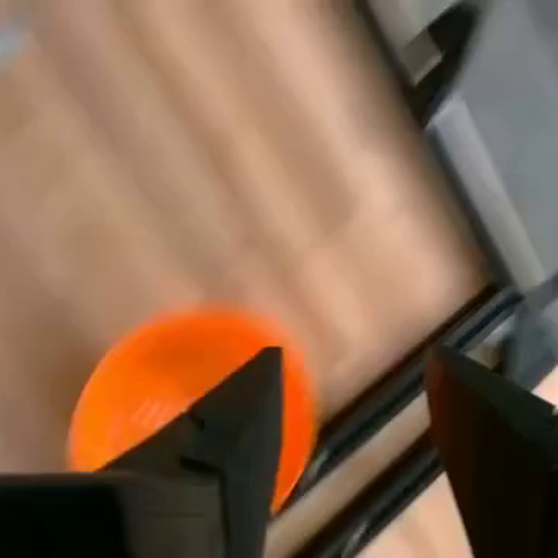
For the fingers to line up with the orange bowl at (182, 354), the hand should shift 87 mm to the left.
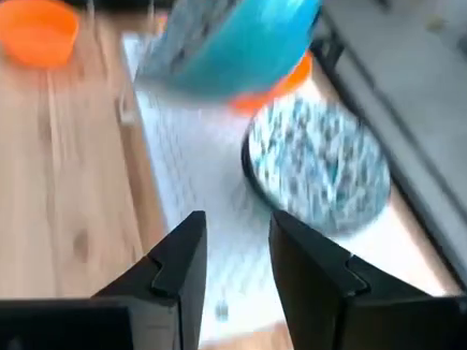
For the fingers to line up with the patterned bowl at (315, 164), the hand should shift 77 mm to the right.
